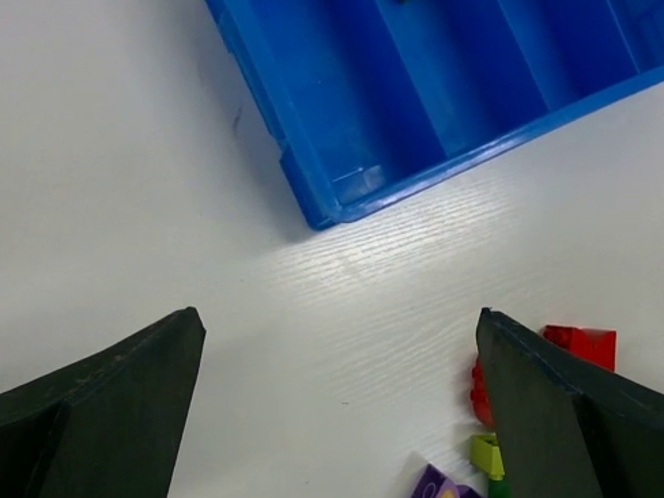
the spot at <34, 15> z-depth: 0.345 meters
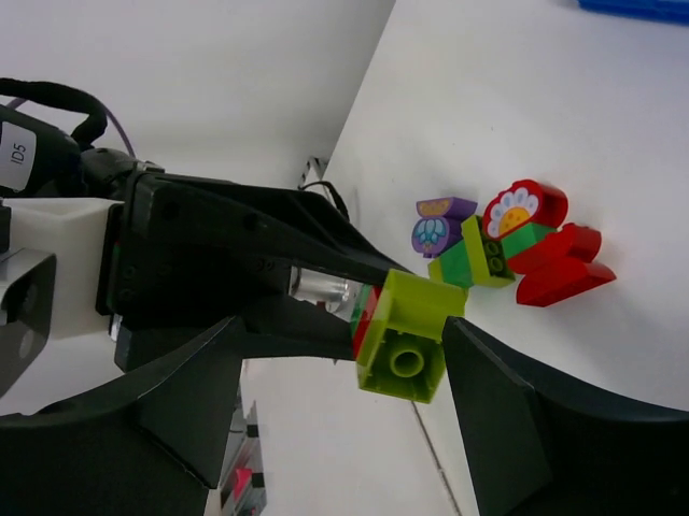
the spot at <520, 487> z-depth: 0.085 meters
